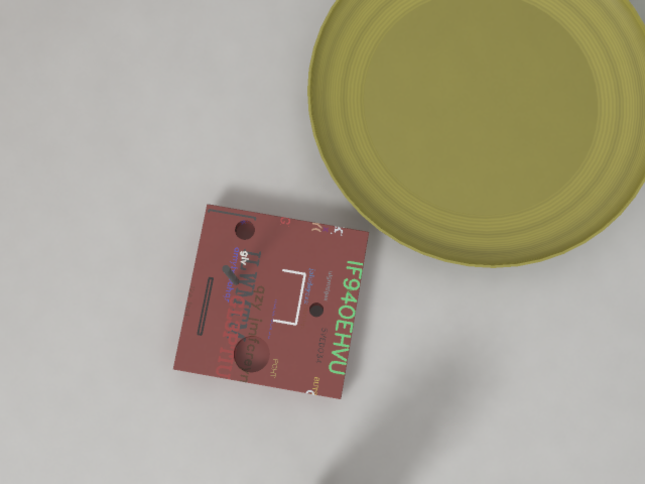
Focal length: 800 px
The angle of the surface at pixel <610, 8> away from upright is 61 deg.
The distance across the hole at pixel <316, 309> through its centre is 1 centimetre.
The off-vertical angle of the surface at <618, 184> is 66 deg.
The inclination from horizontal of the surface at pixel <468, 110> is 0 deg.
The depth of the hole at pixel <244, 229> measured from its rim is 1 centimetre.
